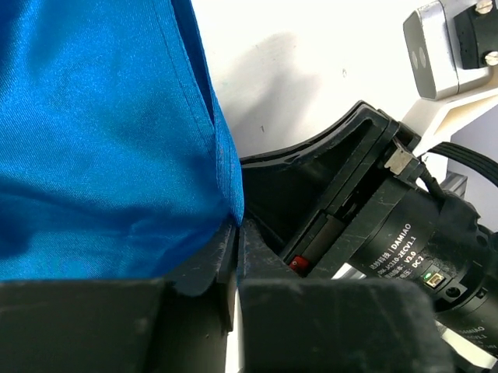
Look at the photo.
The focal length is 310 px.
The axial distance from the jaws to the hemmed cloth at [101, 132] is 4.5 cm.
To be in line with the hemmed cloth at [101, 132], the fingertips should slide 7.4 cm left.
